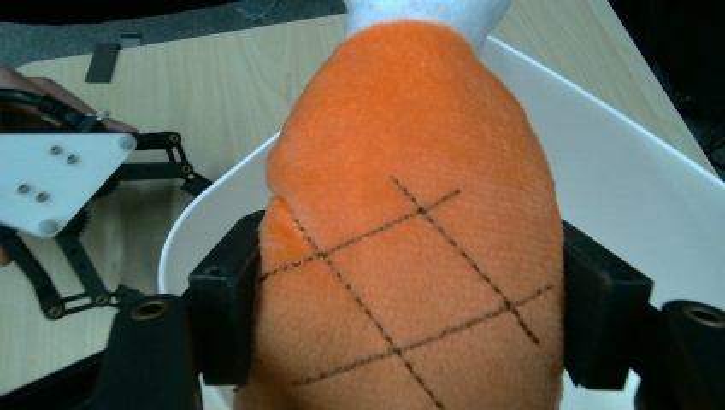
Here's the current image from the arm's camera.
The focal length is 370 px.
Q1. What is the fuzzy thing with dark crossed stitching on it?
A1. An orange plush toy.

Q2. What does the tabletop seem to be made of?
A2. The tabletop seems to be made of pale wood or a wood-look laminate.

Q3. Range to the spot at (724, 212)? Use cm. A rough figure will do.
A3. 17cm

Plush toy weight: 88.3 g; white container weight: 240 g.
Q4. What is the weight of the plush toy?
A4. The plush toy weighs 88.3 g.

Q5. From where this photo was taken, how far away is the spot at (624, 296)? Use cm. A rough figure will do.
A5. 7cm

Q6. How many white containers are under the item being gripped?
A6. There is one white container.

